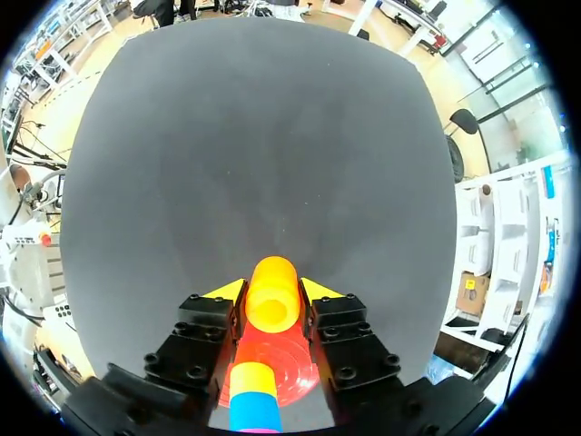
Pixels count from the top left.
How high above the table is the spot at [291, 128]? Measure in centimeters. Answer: 0.0
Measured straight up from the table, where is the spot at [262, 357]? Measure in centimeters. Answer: 2.4
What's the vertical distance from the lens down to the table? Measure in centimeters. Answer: 19.0
